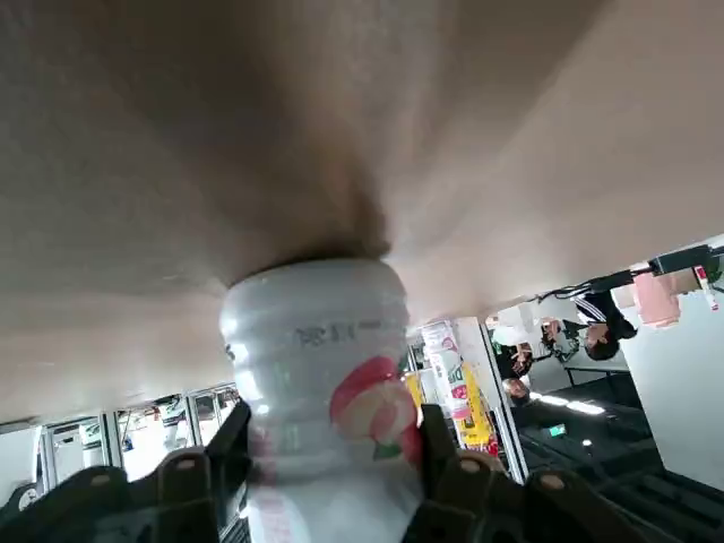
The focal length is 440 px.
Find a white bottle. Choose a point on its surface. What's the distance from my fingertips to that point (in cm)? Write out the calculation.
Where the fingertips would meet: pixel (340, 420), depth ≈ 15.6 cm
White bottle: pixel (312, 330), depth ≈ 11.5 cm
Ahead = object depth - fingertip depth = 11.5 - 15.6 = -4.1 cm
Right of the fingertips ≈ -0.5 cm
Down from the fingertips ≈ -3.7 cm
Distance = sqrt(ahead^2 + right^2 + down^2) = sqrt((-4.1)^2 + (-0.5)^2 + (-3.7)^2) = 5.5 cm
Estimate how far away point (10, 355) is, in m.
0.160
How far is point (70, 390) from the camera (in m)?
0.364
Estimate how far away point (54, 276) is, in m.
0.092
